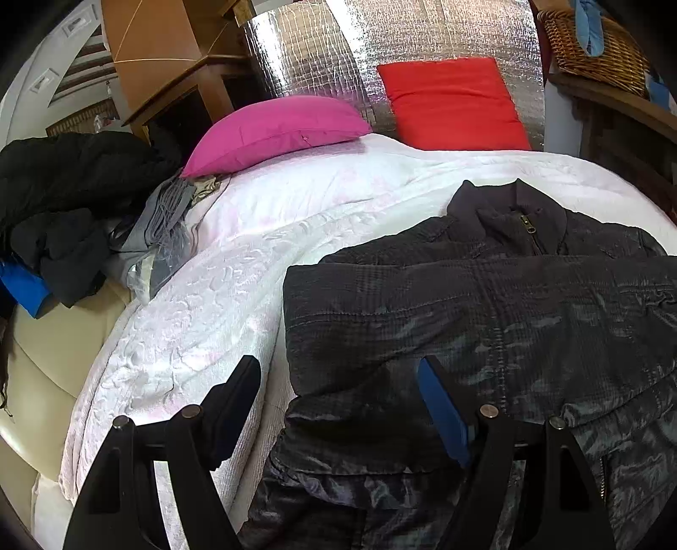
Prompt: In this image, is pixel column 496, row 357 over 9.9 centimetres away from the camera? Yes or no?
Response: Yes.

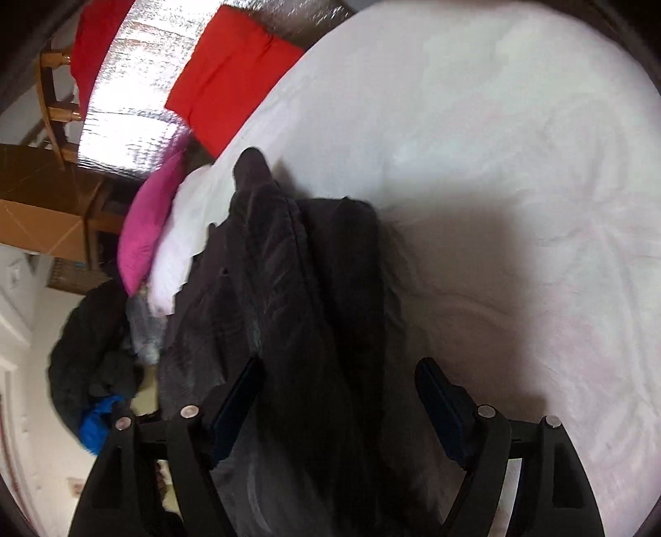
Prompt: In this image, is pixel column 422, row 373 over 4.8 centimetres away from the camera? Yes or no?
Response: Yes.

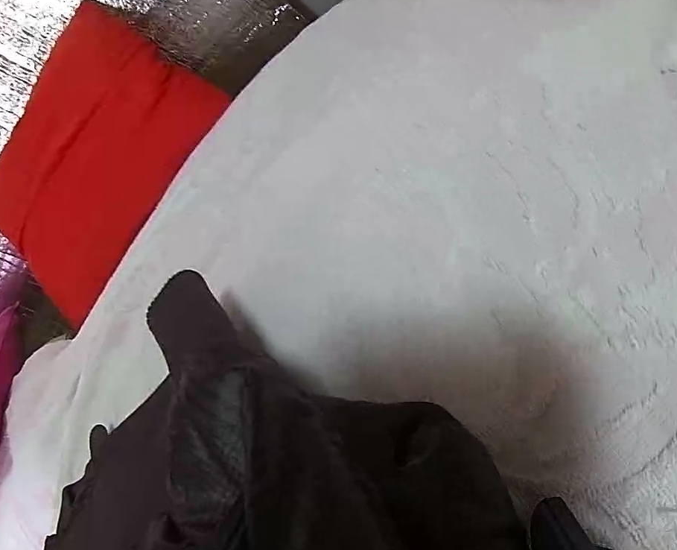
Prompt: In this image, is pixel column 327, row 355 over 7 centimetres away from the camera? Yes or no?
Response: Yes.

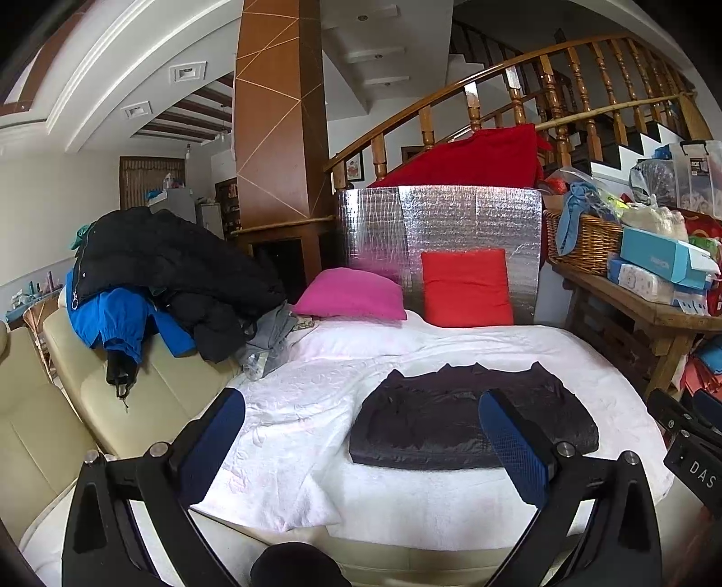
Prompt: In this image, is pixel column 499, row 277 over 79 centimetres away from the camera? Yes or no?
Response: Yes.

